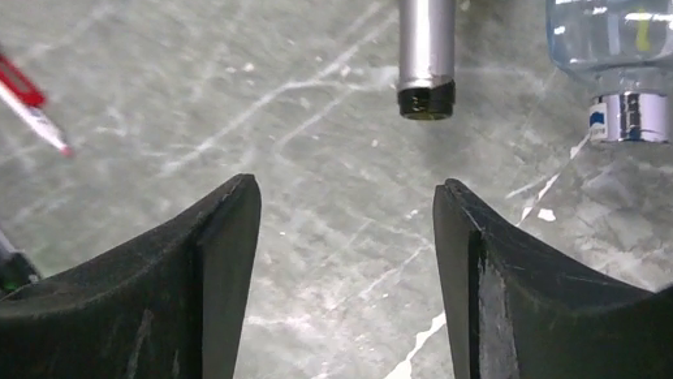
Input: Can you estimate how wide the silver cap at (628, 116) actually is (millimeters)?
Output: 21mm
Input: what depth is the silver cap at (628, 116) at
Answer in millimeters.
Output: 241mm
